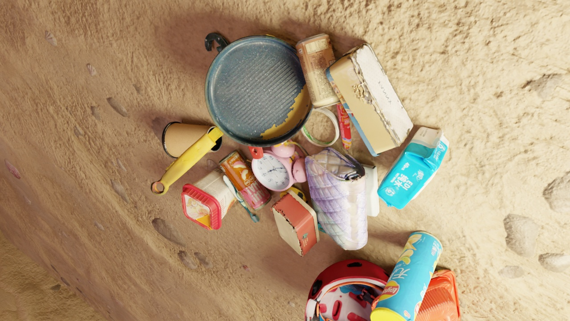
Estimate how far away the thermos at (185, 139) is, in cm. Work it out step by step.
Opposite edges: (163, 147), (221, 137)
Actual span across the line of sight ≈ 14.5 cm
Apparent span = √((221 − 163)² + (147 − 137)²) = 59 px
Focal length ≈ 410 px
Depth = focal length × actual span / apparent span = 410 × 14.5 / 59 = 100.8 cm
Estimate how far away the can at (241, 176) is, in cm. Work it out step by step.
Opposite edges: (226, 155), (264, 205)
Actual span across the line of sight ≈ 15.1 cm
Apparent span = √((264 − 226)² + (205 − 155)²) = 63 px
Depth = focal length × actual span / apparent span = 410 × 15.1 / 63 = 98.3 cm
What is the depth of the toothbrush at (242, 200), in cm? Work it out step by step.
Opposite edges: (222, 175), (257, 222)
Actual span across the line of sight ≈ 14.7 cm
Apparent span = √((257 − 222)² + (222 − 175)²) = 59 px
Depth = focal length × actual span / apparent span = 410 × 14.7 / 59 = 102.2 cm
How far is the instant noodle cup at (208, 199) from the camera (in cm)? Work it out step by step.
Opposite edges: (196, 182), (219, 228)
Actual span across the line of sight ≈ 13.2 cm
Apparent span = √((219 − 196)² + (228 − 182)²) = 51 px
Depth = focal length × actual span / apparent span = 410 × 13.2 / 51 = 106.1 cm
